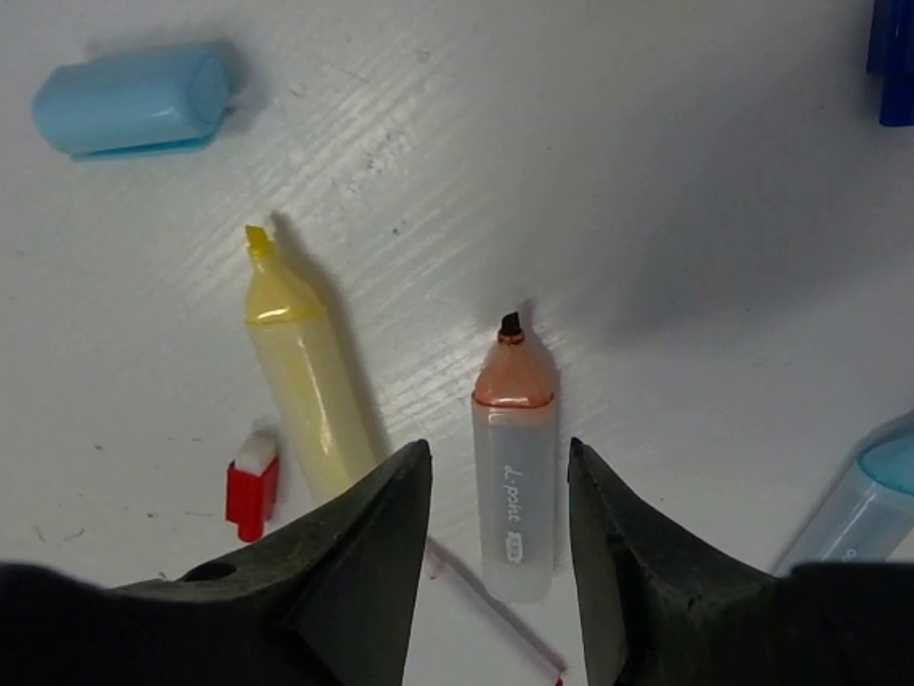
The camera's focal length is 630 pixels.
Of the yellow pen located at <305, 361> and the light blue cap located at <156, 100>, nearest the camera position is the light blue cap.
